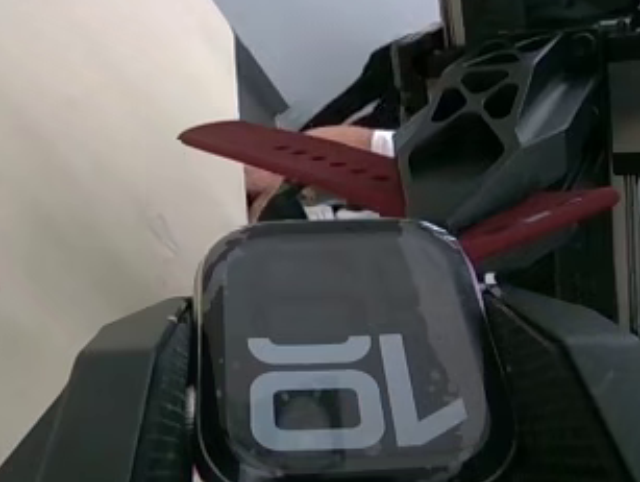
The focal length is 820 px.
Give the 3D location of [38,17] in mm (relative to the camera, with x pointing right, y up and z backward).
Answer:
(-101, 80, -289)

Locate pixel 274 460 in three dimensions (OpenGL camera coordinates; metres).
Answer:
(-0.005, -0.021, -0.080)

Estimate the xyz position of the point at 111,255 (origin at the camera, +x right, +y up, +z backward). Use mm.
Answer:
(-63, -4, -246)

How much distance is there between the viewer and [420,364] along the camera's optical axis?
0.089 metres

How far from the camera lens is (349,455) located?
81mm

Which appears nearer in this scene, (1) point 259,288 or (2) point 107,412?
(2) point 107,412

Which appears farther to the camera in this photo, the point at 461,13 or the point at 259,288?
the point at 461,13

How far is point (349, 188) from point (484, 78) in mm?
35

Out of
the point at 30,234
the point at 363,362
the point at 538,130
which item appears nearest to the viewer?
the point at 363,362

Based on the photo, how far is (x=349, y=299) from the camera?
0.095 m

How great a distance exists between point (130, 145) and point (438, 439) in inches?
9.57

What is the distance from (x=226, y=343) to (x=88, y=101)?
22.4 cm

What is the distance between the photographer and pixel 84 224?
0.793 feet

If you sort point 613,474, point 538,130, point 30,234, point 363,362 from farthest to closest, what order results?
1. point 30,234
2. point 538,130
3. point 363,362
4. point 613,474

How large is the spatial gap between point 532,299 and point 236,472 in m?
0.039

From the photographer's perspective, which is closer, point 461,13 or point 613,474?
point 613,474

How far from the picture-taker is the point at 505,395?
0.286 feet

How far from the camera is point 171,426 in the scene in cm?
8.1

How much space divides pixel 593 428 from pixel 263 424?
0.104 feet

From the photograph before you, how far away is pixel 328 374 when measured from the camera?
8.7 cm

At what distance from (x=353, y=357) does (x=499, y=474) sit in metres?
0.019

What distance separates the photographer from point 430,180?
5.01 inches

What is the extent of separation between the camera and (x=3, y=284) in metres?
0.190
